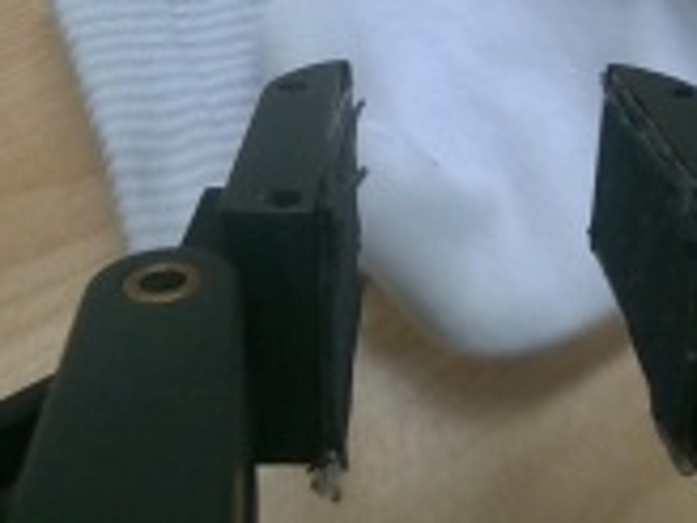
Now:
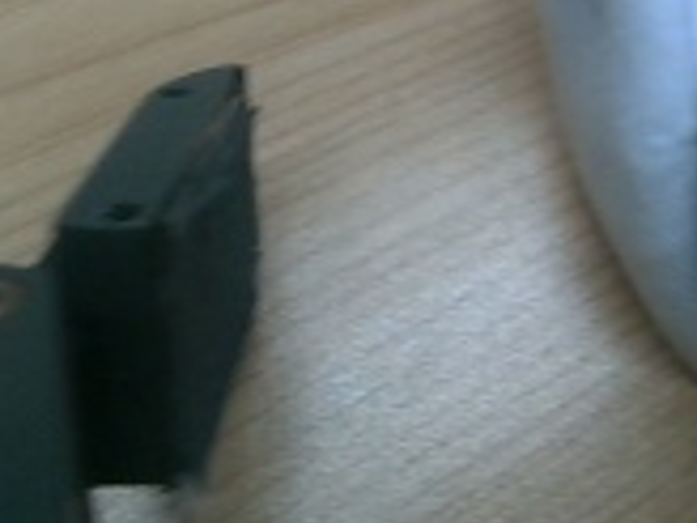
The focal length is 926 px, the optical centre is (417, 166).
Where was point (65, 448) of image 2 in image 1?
on the gripper
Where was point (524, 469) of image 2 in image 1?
out of view
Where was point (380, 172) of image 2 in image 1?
out of view
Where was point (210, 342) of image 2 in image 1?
on the gripper
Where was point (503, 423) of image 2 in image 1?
out of view
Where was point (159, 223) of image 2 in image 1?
on the gripper
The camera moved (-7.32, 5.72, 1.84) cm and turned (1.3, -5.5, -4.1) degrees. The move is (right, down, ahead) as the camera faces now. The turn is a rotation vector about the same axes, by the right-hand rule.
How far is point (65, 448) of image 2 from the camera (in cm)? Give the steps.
In image 1: it moves with the camera, so can't triangulate
Depth ≈ 5.6 cm
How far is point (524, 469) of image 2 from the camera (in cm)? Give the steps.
In image 1: out of view, so can't triangulate
Depth ≈ 9.8 cm
